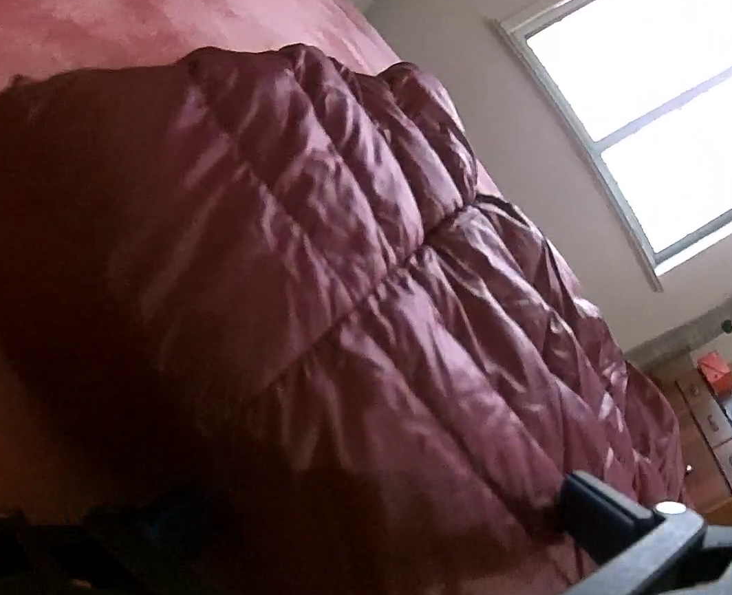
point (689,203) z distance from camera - 211 cm
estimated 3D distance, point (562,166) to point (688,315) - 98 cm
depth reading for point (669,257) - 218 cm
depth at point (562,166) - 214 cm
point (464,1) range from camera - 198 cm
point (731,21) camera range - 174 cm
